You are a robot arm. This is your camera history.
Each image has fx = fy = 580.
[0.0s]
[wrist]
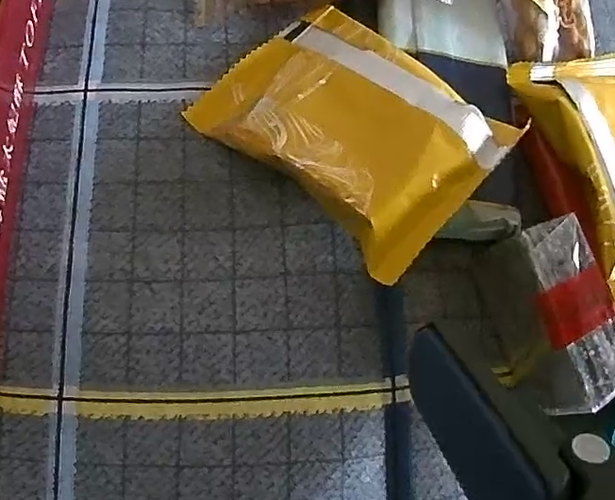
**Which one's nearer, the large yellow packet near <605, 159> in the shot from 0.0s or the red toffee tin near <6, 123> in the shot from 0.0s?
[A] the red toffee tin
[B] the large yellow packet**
A

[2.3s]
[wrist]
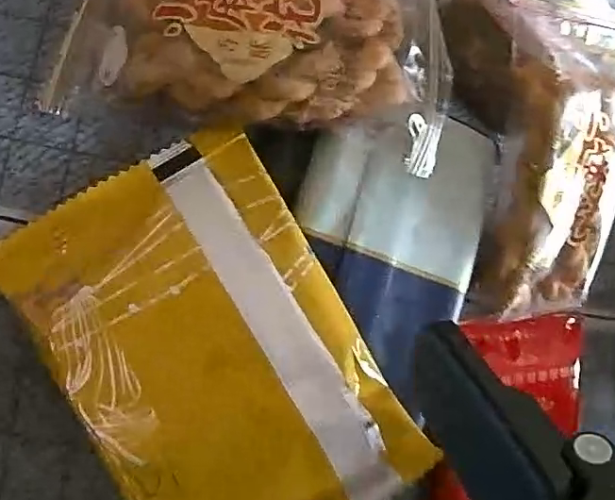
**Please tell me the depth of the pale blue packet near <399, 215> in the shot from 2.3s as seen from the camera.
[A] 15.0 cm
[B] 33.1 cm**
A

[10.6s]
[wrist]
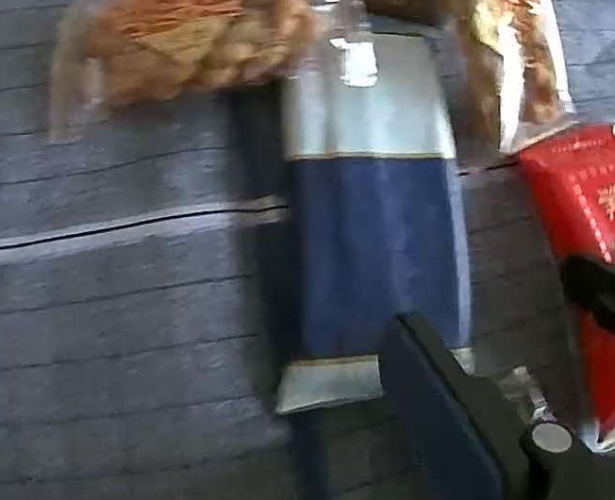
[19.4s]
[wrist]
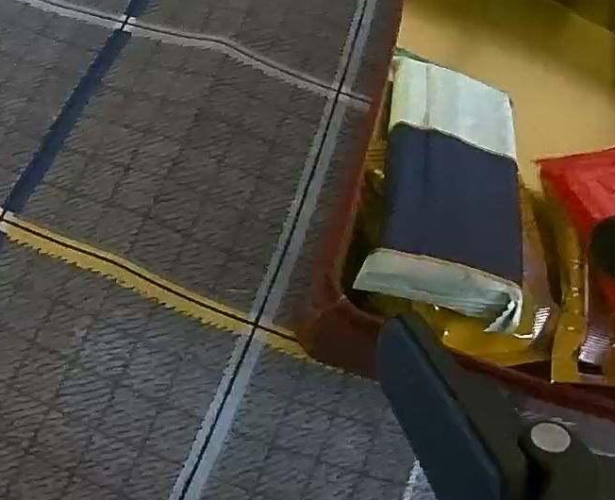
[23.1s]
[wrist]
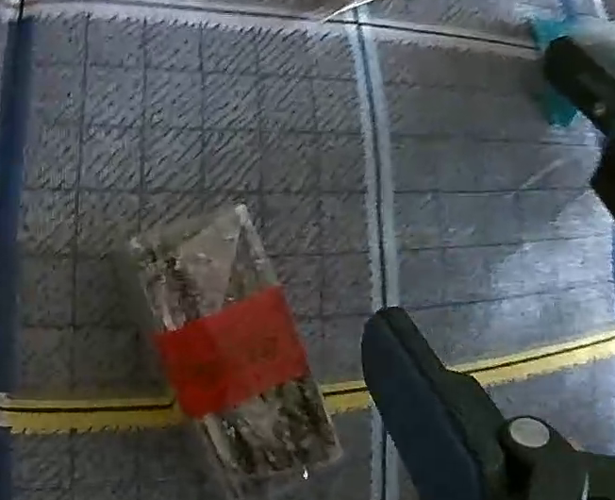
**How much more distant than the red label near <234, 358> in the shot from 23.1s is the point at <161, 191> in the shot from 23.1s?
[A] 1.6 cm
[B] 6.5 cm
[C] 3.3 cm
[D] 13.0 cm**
C

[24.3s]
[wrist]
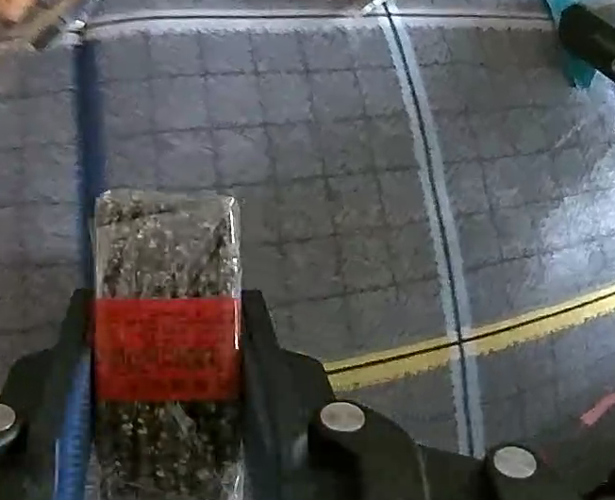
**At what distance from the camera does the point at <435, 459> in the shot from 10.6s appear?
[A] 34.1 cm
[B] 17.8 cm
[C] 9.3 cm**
C

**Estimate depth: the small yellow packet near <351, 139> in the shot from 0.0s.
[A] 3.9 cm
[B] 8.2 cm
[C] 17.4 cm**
C

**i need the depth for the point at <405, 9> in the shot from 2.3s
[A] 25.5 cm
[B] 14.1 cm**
B

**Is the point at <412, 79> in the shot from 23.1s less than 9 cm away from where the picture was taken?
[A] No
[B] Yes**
A

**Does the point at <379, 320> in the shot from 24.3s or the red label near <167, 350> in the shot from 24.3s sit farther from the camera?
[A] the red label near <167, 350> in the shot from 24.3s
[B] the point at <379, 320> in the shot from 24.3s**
B

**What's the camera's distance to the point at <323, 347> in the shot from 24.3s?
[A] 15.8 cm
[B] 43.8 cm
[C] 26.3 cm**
A

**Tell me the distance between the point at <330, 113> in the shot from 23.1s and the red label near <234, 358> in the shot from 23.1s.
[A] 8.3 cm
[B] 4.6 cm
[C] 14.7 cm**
A

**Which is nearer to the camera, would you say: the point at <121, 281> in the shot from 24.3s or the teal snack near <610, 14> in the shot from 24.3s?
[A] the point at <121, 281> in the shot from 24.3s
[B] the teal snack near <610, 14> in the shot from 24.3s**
A

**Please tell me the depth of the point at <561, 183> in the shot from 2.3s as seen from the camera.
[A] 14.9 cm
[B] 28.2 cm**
A

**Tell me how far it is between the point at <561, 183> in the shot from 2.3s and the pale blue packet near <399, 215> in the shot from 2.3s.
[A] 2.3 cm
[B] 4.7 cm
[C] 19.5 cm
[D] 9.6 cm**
B

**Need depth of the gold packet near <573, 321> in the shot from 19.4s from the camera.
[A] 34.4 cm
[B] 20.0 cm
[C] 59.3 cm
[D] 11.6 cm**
B

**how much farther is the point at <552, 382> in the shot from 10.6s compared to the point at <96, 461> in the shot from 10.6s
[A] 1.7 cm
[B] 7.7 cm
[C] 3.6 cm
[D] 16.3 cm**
C

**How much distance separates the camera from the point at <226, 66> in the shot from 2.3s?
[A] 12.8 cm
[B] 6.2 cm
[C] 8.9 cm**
A

